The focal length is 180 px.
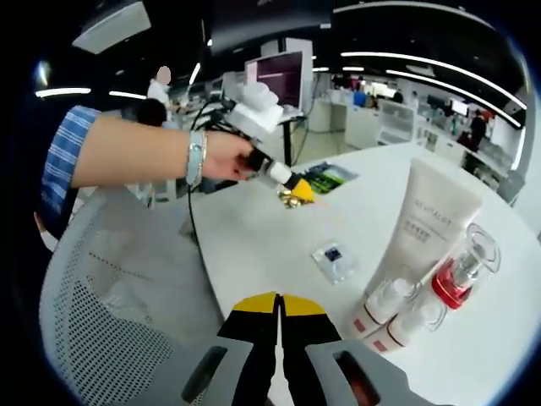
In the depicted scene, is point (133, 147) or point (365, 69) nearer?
point (133, 147)

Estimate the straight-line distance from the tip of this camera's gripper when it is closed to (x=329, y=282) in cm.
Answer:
12.6

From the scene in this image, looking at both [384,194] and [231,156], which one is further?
[384,194]

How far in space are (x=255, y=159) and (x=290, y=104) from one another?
1.414 feet

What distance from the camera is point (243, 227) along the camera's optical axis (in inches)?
13.02

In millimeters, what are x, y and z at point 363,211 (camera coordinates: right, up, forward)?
(171, -1, 345)

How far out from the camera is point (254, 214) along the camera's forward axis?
358mm

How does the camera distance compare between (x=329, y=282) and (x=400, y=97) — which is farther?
(x=400, y=97)

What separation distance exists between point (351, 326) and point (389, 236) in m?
0.202

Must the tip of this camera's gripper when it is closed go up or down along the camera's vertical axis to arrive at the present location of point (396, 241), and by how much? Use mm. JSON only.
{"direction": "up", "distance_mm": 31}

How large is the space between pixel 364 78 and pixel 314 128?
2.730m

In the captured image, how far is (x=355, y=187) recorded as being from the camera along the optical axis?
1.374 ft

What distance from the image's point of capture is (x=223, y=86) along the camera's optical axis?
100.1cm

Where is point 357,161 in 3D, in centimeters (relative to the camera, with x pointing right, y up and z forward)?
(25.0, 16.4, 54.2)

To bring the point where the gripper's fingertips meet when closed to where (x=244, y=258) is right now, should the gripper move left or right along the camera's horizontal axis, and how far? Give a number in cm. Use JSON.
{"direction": "left", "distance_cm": 7.0}

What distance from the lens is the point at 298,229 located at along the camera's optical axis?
317 mm

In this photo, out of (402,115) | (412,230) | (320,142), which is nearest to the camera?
(412,230)

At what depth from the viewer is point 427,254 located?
100 millimetres

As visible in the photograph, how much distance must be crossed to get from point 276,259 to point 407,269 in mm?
193

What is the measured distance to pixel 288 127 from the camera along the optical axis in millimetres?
746

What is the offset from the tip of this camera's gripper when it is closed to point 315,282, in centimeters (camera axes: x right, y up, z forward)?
(3.6, -4.5, 10.6)

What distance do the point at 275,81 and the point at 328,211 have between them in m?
0.549

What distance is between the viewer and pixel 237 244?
29.7cm

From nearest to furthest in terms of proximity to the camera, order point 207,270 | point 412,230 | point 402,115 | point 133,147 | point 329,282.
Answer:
point 412,230, point 133,147, point 329,282, point 207,270, point 402,115

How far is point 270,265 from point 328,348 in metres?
0.217

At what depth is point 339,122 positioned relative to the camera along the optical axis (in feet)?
10.656

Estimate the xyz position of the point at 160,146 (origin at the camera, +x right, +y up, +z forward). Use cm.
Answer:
(-15.4, 8.2, 17.8)
